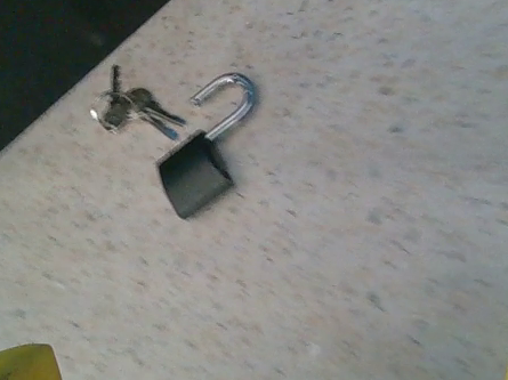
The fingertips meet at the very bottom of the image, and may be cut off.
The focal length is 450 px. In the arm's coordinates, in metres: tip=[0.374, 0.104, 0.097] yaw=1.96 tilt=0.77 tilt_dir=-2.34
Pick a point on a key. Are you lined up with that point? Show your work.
Key: pixel (132, 110)
Going straight down, the gripper lands at: (360, 339)
Error right in the picture ≈ -0.112 m
Error up in the picture ≈ 0.113 m
Picture right, in the arm's axes = (cos(yaw), sin(yaw)) = (cos(1.96), sin(1.96)) = (-0.379, 0.925)
Picture up, in the arm's axes = (-sin(yaw), cos(yaw)) = (-0.925, -0.379)
Move = error right × picture right + error up × picture up = -0.112 × (-0.379, 0.925) + 0.113 × (-0.925, -0.379) = (-0.062, -0.146) m
New position = tip + move = (0.374, 0.104) + (-0.062, -0.146) = (0.312, -0.042) m
Distance to move = √((-0.062)² + (-0.146)²) = 0.159 m
Lined up (within 0.02 m)? 0.159 ≥ 0.02, so no
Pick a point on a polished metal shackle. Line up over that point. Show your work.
Polished metal shackle: pixel (249, 97)
Going straight down, the gripper lands at: (360, 339)
Error right in the picture ≈ -0.045 m
Error up in the picture ≈ 0.106 m
Picture right, in the arm's axes = (cos(yaw), sin(yaw)) = (cos(1.96), sin(1.96)) = (-0.379, 0.925)
Picture up, in the arm's axes = (-sin(yaw), cos(yaw)) = (-0.925, -0.379)
Move = error right × picture right + error up × picture up = -0.045 × (-0.379, 0.925) + 0.106 × (-0.925, -0.379) = (-0.081, -0.082) m
New position = tip + move = (0.374, 0.104) + (-0.081, -0.082) = (0.293, 0.022) m
Distance to move = √((-0.081)² + (-0.082)²) = 0.115 m
Lined up already (within 0.02 m)? 0.115 ≥ 0.02, so no
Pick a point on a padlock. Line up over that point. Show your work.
Padlock: pixel (195, 180)
Going straight down, the gripper lands at: (360, 339)
Error right in the picture ≈ -0.067 m
Error up in the picture ≈ 0.066 m
Picture right, in the arm's axes = (cos(yaw), sin(yaw)) = (cos(1.96), sin(1.96)) = (-0.379, 0.925)
Picture up, in the arm's axes = (-sin(yaw), cos(yaw)) = (-0.925, -0.379)
Move = error right × picture right + error up × picture up = -0.067 × (-0.379, 0.925) + 0.066 × (-0.925, -0.379) = (-0.036, -0.087) m
New position = tip + move = (0.374, 0.104) + (-0.036, -0.087) = (0.338, 0.017) m
Distance to move = √((-0.036)² + (-0.087)²) = 0.094 m
Lined up already (within 0.02 m)? 0.094 ≥ 0.02, so no
